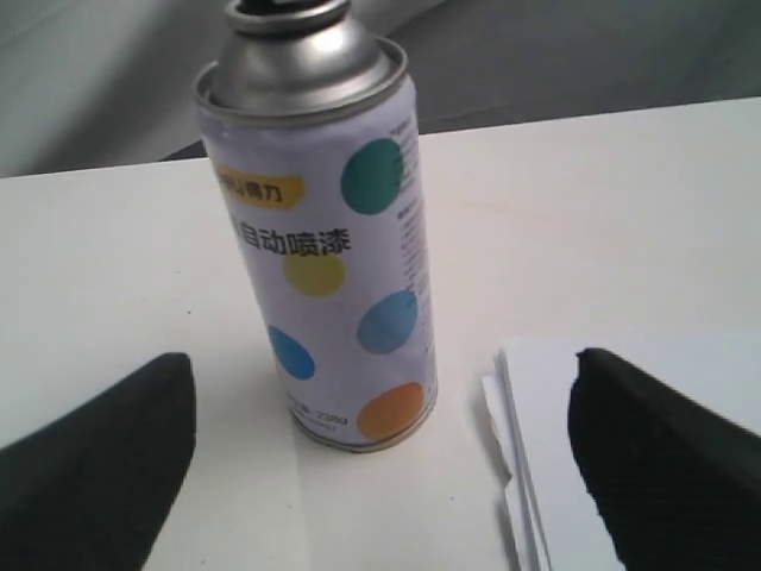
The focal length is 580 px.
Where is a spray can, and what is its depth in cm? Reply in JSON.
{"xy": [322, 238], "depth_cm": 15.1}
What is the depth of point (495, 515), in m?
0.19
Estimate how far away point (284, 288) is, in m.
0.17
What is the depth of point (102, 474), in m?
0.08
